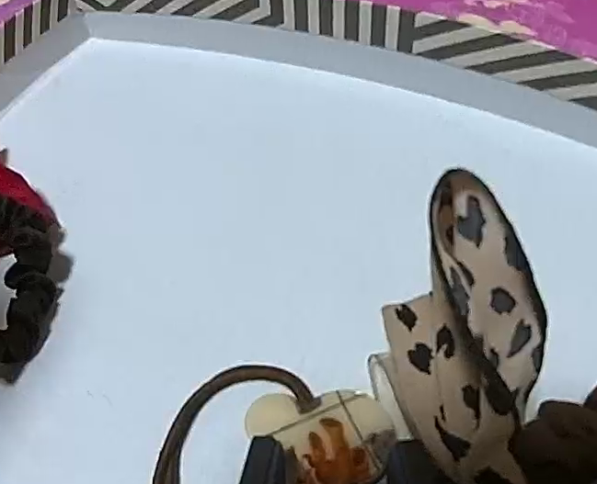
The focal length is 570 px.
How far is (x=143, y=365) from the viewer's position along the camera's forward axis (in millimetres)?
147

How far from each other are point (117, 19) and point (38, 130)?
74 mm

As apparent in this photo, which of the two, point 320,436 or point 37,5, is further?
point 37,5

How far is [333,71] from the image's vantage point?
0.738 ft

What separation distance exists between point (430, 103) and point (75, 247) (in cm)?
14.0

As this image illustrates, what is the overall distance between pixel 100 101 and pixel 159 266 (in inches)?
4.14

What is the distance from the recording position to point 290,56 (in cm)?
23.0

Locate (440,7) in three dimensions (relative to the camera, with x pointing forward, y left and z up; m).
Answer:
(0.273, -0.072, 0.126)

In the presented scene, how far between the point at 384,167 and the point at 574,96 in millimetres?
75

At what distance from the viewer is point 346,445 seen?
0.395 ft

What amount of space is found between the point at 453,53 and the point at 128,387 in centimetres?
15.8

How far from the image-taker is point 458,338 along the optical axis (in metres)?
0.104

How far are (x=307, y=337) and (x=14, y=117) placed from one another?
0.184m

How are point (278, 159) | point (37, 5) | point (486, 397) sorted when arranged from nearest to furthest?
point (486, 397)
point (278, 159)
point (37, 5)

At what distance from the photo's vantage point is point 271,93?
0.222 metres

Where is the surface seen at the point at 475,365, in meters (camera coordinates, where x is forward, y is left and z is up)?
(0.101, -0.033, -0.023)

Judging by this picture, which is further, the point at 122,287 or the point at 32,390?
the point at 122,287

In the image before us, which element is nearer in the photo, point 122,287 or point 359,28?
point 122,287

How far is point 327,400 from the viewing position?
5.13 inches

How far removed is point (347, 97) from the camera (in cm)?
21.6

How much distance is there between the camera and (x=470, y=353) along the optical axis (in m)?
0.101

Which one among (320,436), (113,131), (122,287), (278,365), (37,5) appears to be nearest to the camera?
(320,436)

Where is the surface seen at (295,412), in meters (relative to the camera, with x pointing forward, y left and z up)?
(0.128, 0.001, -0.040)
